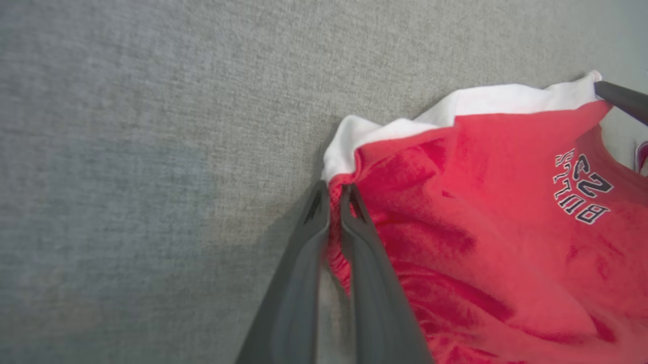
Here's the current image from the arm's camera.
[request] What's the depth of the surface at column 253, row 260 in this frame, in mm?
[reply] Around 90 millimetres
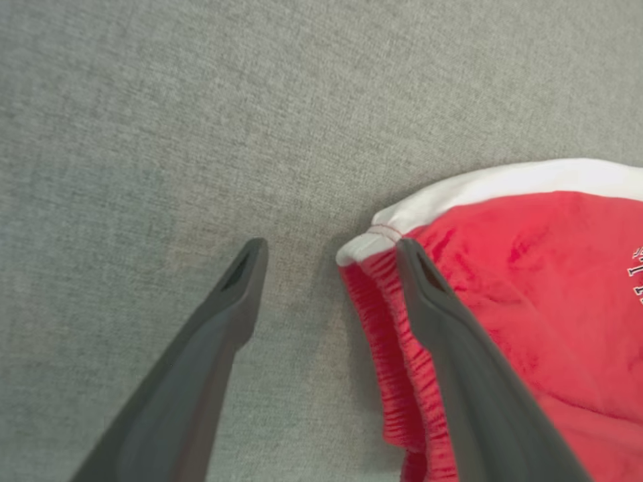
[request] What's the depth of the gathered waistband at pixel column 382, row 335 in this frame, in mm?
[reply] Around 123 millimetres
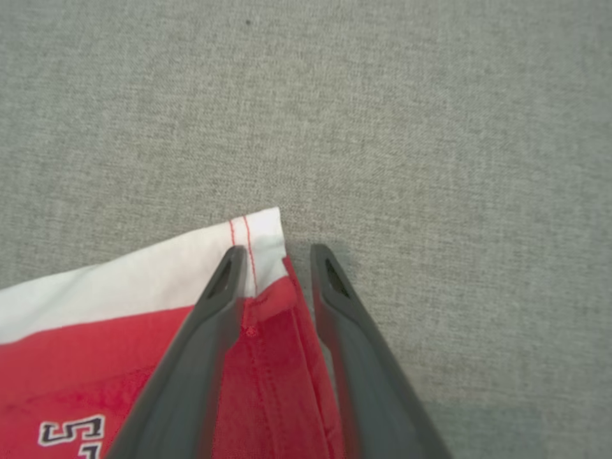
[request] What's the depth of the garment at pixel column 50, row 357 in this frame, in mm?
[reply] Around 96 millimetres
